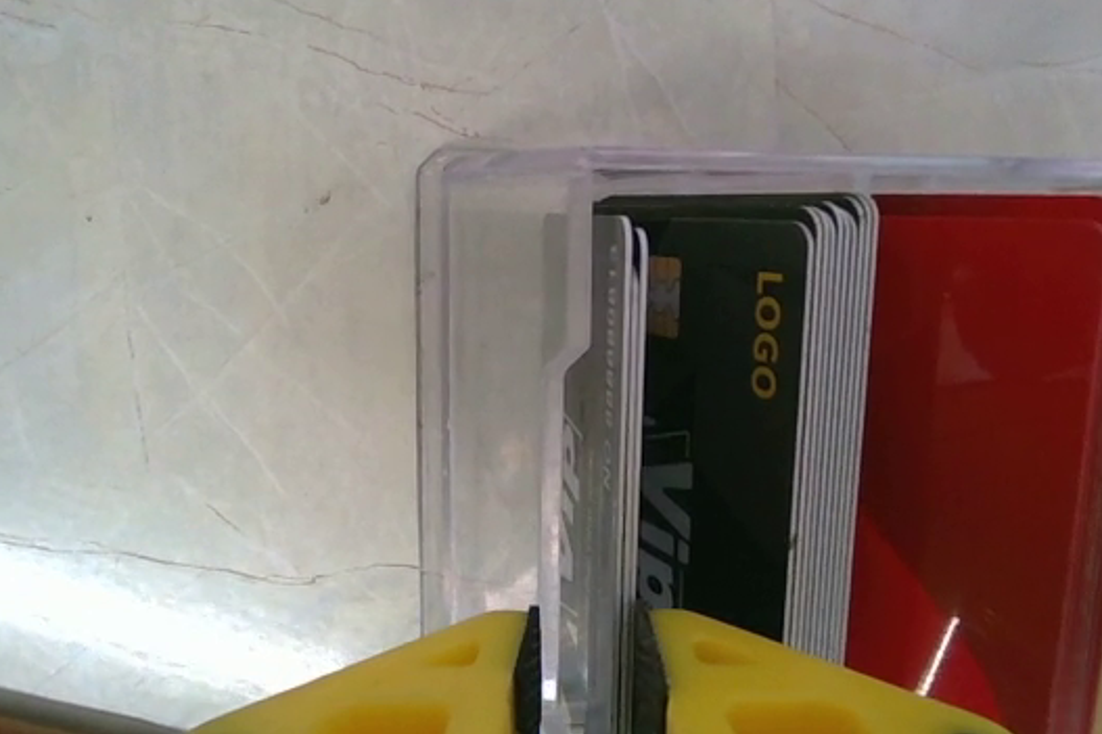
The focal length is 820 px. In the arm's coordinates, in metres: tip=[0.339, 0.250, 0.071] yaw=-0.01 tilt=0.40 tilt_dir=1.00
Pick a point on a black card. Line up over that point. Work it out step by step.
Black card: at (741, 425)
Going straight down, the gripper lands at: (586, 653)
Gap right in the picture ≈ 0.021 m
Gap up in the picture ≈ 0.024 m
Picture right, in the arm's axes = (cos(yaw), sin(yaw)) = (cos(-0.01), sin(-0.01)) = (1.000, -0.010)
Picture up, in the arm's axes = (-sin(yaw), cos(yaw)) = (0.010, 1.000)
Move = gap right × picture right + gap up × picture up = 0.021 × (1.000, -0.010) + 0.024 × (0.010, 1.000) = (0.021, 0.024) m
Goal = tip + move = (0.339, 0.250) + (0.021, 0.024) = (0.360, 0.274) m
Distance to move = √(0.021² + 0.024²) = 0.032 m
Lined up before the move (within 0.02 m)? 0.032 ≥ 0.02, so no
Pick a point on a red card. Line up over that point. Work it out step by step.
Red card: at (981, 448)
Going straight down, the gripper lands at: (586, 653)
Gap right in the picture ≈ 0.052 m
Gap up in the picture ≈ 0.021 m
Picture right, in the arm's axes = (cos(yaw), sin(yaw)) = (cos(-0.01), sin(-0.01)) = (1.000, -0.010)
Picture up, in the arm's axes = (-sin(yaw), cos(yaw)) = (0.010, 1.000)
Move = gap right × picture right + gap up × picture up = 0.052 × (1.000, -0.010) + 0.021 × (0.010, 1.000) = (0.052, 0.020) m
Goal = tip + move = (0.339, 0.250) + (0.052, 0.020) = (0.391, 0.270) m
Distance to move = √(0.052² + 0.020²) = 0.056 m
Lined up before the move (within 0.02 m)? 0.056 ≥ 0.02, so no
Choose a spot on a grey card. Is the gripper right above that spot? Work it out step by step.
Grey card: at (599, 448)
Going straight down, the gripper lands at: (586, 653)
Gap right in the picture ≈ 0.002 m
Gap up in the picture ≈ 0.024 m
Picture right, in the arm's axes = (cos(yaw), sin(yaw)) = (cos(-0.01), sin(-0.01)) = (1.000, -0.010)
Picture up, in the arm's axes = (-sin(yaw), cos(yaw)) = (0.010, 1.000)
Move = gap right × picture right + gap up × picture up = 0.002 × (1.000, -0.010) + 0.024 × (0.010, 1.000) = (0.002, 0.024) m
Goal = tip + move = (0.339, 0.250) + (0.002, 0.024) = (0.341, 0.274) m
Distance to move = √(0.002² + 0.024²) = 0.024 m
Lined up (within 0.02 m)? 0.024 ≥ 0.02, so no
